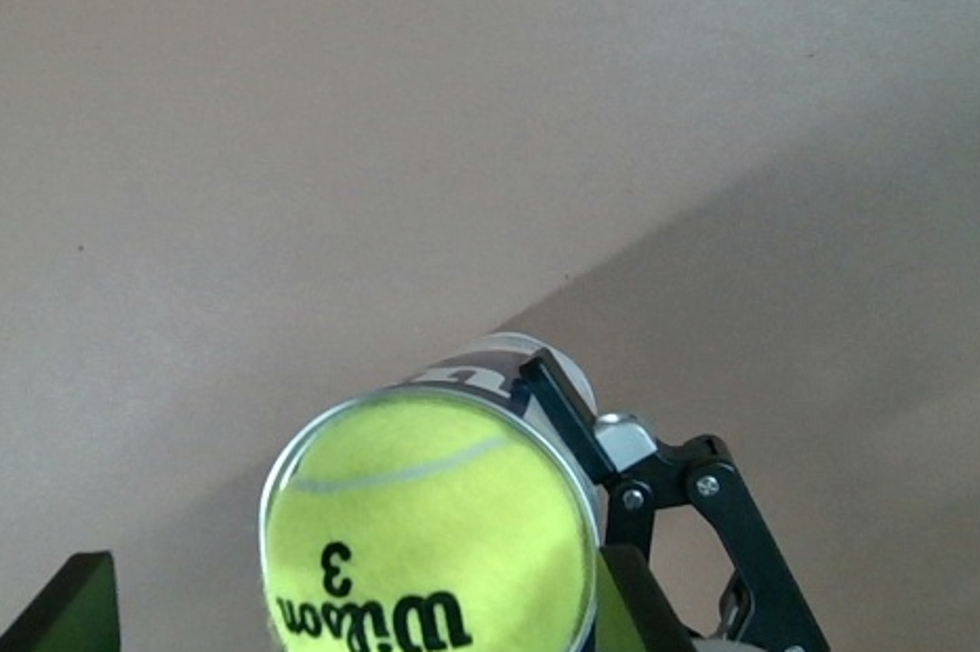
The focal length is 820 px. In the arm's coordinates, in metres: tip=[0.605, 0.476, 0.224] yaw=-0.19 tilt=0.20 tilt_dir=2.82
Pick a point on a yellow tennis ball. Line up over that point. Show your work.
Yellow tennis ball: pixel (427, 583)
Going straight down, the gripper lands at: (360, 555)
Gap right in the image: about 0.014 m
Gap up in the image: about -0.004 m
Image right, in the arm's axes = (cos(yaw), sin(yaw)) = (cos(-0.19), sin(-0.19)) = (0.982, -0.189)
Image up, in the arm's axes = (-sin(yaw), cos(yaw)) = (0.189, 0.982)
Move = gap right * image right + gap up * image up = 0.014 * (0.982, -0.189) + (-0.004) * (0.189, 0.982) = (0.013, -0.007) m
Target = tip + move = (0.605, 0.476) + (0.013, -0.007) = (0.618, 0.469) m
Length of the move = sqrt(0.013^2 + (-0.007)^2) = 0.015 m
Lined up already (within 0.02 m)? 0.015 < 0.02, so yes
